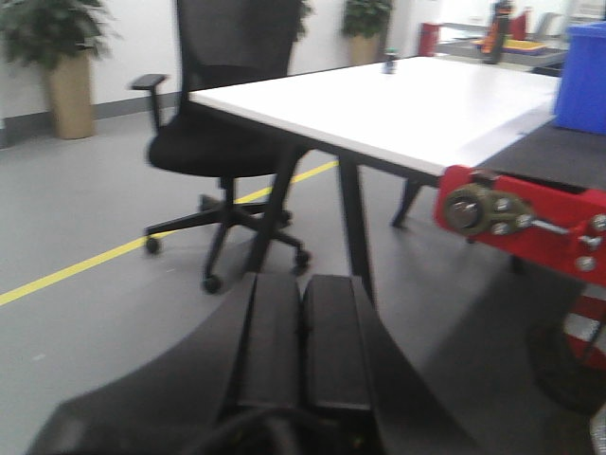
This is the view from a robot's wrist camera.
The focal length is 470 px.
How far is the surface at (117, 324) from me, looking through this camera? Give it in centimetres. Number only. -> 141.9
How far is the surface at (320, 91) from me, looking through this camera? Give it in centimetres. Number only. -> 127.6
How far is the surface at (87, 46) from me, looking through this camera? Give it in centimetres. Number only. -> 288.0
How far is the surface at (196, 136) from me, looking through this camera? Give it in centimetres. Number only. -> 161.1
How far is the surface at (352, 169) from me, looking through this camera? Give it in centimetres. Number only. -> 100.8
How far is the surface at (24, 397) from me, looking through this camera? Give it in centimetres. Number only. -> 116.2
